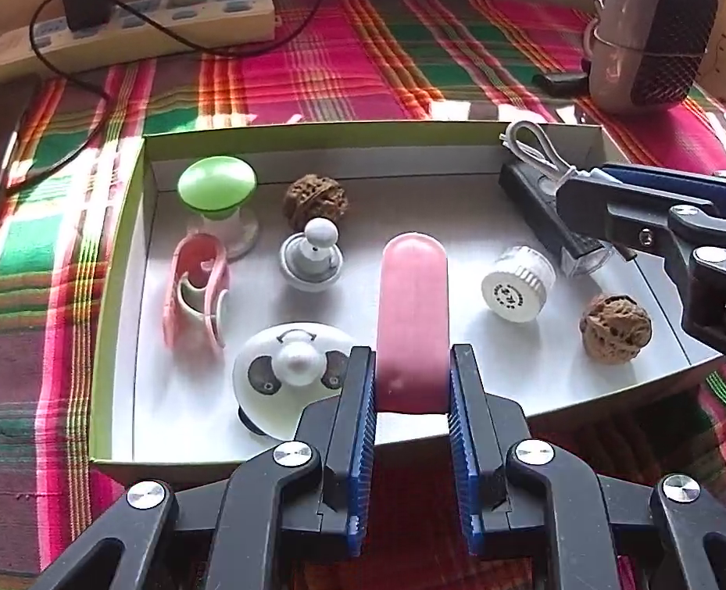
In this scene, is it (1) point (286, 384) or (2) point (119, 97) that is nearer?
(1) point (286, 384)

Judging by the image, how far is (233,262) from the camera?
0.658 ft

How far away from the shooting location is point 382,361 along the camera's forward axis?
11.2 centimetres

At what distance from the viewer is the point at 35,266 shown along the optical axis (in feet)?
0.627

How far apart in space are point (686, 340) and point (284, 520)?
205 millimetres

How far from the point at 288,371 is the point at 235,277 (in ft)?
0.205

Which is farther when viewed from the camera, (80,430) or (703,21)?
(703,21)

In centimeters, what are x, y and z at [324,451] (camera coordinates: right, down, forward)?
(-0.7, 2.9, 8.6)

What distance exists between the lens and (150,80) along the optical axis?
29.0 cm

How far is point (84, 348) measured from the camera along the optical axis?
0.568ft

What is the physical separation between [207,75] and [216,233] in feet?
0.553

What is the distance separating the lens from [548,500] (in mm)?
69

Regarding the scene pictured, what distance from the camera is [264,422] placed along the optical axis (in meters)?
0.151

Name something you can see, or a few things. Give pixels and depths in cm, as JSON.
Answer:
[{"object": "pink case", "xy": [409, 320], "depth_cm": 11.6}, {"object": "shallow box", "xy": [116, 254], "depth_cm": 15.8}]

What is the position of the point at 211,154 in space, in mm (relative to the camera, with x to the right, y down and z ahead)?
(-71, -63, 208)

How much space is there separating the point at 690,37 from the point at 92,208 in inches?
15.93

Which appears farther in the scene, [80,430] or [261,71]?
[261,71]

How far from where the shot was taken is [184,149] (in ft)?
0.665
